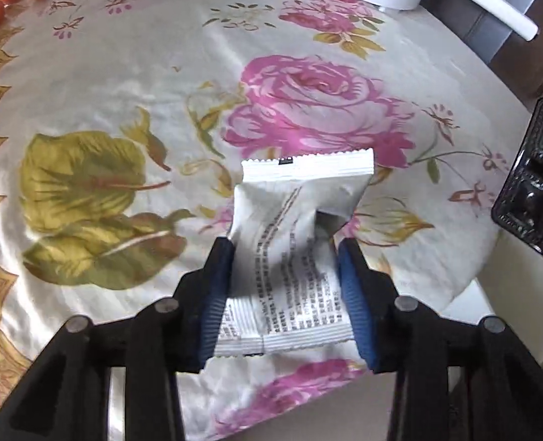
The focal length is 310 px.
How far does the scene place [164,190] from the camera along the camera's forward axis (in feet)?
0.632

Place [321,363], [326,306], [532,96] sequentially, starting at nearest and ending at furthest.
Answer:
[326,306]
[321,363]
[532,96]

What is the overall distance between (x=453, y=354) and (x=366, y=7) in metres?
0.424

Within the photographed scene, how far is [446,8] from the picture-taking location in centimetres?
44.3

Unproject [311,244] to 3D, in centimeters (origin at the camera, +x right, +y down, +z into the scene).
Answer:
(1.4, 0.9, 11.1)

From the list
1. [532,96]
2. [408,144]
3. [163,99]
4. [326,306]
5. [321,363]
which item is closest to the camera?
[326,306]

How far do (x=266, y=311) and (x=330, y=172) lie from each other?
0.187ft

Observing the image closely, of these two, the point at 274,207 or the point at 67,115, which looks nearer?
the point at 274,207

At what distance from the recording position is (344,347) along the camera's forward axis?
177 mm

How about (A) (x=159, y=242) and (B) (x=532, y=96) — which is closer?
(A) (x=159, y=242)

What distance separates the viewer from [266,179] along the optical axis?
11.5 cm

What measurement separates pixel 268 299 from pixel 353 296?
0.032 m

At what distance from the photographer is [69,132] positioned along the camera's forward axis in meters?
0.191

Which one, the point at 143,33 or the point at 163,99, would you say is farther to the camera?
the point at 143,33

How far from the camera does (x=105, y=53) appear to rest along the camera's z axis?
22.5 centimetres

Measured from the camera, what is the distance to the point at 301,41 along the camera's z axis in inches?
10.64

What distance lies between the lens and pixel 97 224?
0.571 ft

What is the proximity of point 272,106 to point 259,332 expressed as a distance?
179 millimetres

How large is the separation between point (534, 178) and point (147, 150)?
27.2 cm

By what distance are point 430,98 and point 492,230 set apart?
0.152 m

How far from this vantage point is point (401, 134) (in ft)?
0.798

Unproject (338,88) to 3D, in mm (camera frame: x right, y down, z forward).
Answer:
(60, -116, 251)

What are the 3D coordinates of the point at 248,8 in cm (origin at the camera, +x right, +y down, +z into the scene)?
(-2.8, -23.0, 28.0)
